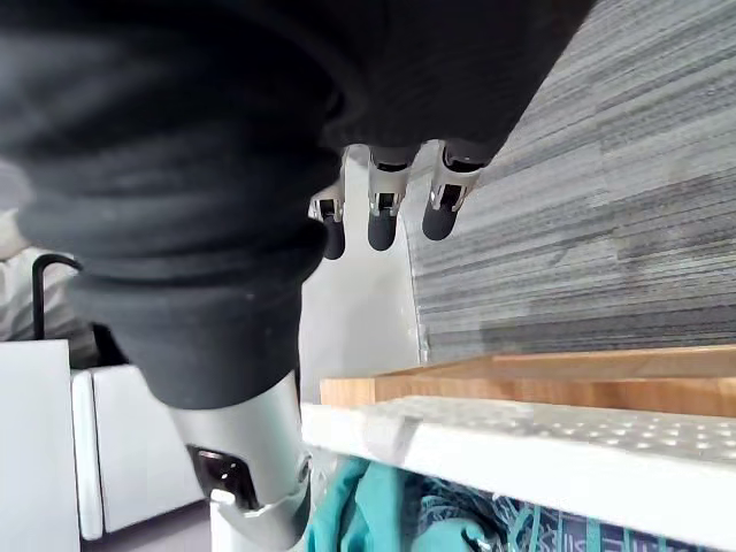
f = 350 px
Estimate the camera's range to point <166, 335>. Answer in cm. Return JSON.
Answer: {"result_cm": 5.5}
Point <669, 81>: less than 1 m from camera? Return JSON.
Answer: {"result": true}
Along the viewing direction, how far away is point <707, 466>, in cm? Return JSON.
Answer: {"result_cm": 8.7}
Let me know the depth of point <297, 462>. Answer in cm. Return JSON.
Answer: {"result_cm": 7.9}
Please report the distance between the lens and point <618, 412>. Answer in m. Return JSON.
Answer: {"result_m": 0.151}
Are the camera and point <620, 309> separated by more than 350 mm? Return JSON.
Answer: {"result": true}
